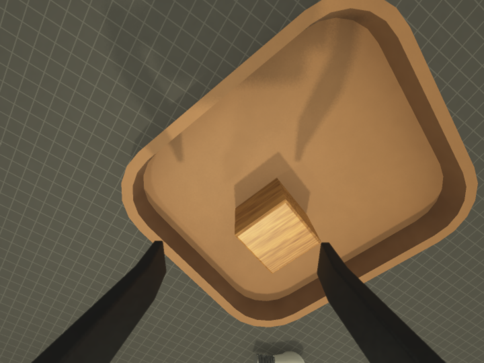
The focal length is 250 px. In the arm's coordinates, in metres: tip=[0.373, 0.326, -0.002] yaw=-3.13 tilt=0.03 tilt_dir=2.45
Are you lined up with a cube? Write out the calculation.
Cube: pixel (274, 226)
Going straight down, the gripper lands at: (240, 195)
Offset right in the image: about 0.020 m
Offset up in the image: about -0.003 m
Image right, in the arm's axes = (cos(yaw), sin(yaw)) = (cos(-3.13), sin(-3.13)) = (-1.000, -0.012)
Image up, in the arm's axes = (-sin(yaw), cos(yaw)) = (0.012, -1.000)
Move = offset right * image right + offset up * image up = 0.020 * (-1.000, -0.012) + (-0.003) * (0.012, -1.000) = (-0.020, 0.003) m
Goal = tip + move = (0.373, 0.326) + (-0.020, 0.003) = (0.353, 0.329) m
Distance to move = sqrt((-0.020)^2 + 0.003^2) = 0.02022 m
Lined up (within 0.02 m)? 0.02022 >= 0.02, so no
